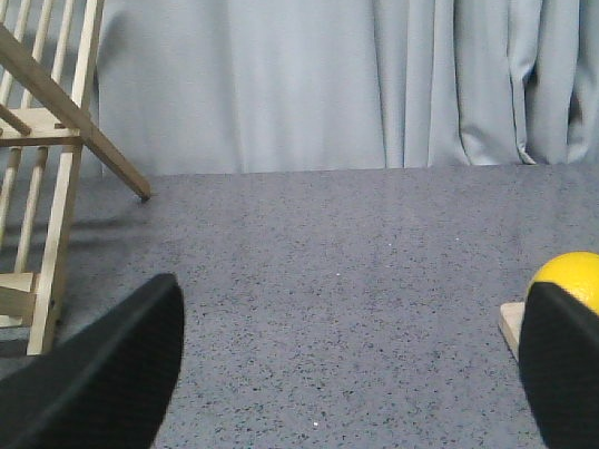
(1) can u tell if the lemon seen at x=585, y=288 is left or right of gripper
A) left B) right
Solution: B
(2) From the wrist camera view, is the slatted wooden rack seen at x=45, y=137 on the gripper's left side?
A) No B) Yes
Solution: B
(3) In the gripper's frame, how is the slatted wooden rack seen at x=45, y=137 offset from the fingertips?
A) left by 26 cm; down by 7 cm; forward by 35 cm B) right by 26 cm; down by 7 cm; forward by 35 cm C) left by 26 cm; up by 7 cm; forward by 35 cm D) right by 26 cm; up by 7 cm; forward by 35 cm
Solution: A
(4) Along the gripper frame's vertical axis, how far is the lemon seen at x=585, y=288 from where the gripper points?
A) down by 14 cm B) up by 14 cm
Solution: A
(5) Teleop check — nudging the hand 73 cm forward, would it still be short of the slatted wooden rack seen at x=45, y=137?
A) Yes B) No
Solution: B
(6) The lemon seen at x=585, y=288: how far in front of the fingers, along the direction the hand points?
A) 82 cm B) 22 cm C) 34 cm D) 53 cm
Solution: B
